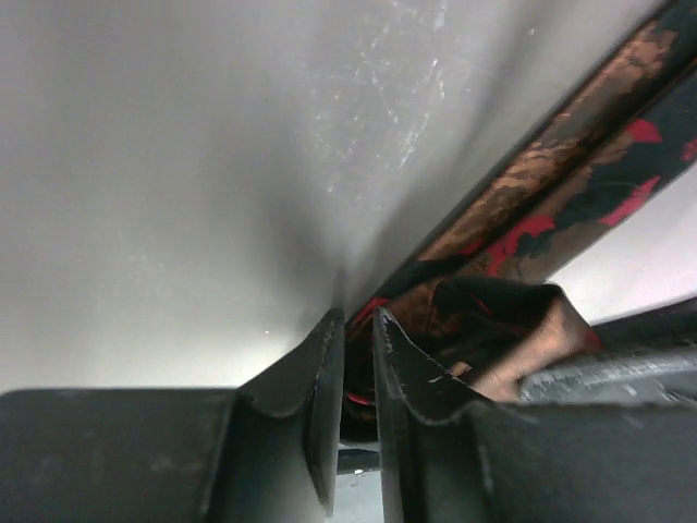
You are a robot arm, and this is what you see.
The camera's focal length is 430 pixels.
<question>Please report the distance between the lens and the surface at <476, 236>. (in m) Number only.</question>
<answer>0.142</answer>
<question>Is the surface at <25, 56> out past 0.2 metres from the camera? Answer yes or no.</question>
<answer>no</answer>
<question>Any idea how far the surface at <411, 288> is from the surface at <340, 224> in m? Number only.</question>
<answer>0.038</answer>
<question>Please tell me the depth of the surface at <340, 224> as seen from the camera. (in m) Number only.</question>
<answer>0.127</answer>
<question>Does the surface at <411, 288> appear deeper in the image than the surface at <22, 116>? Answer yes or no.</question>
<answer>yes</answer>
